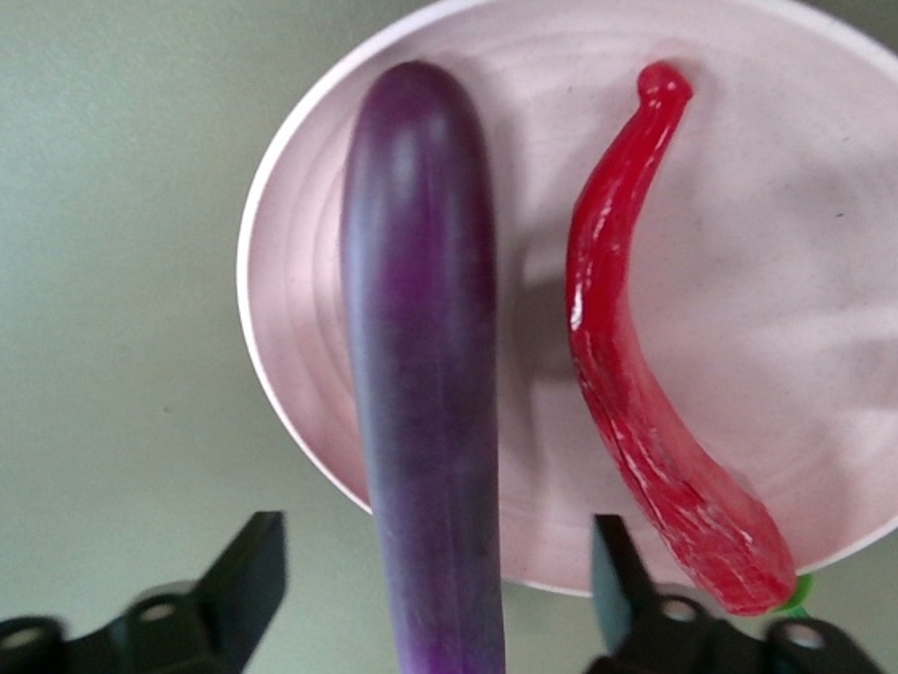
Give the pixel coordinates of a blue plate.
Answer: Not in the image.
Find the eggplant and give the pixel.
Answer: (420, 390)
Can the camera see the chili right now? (yes/no)
Answer: Yes.
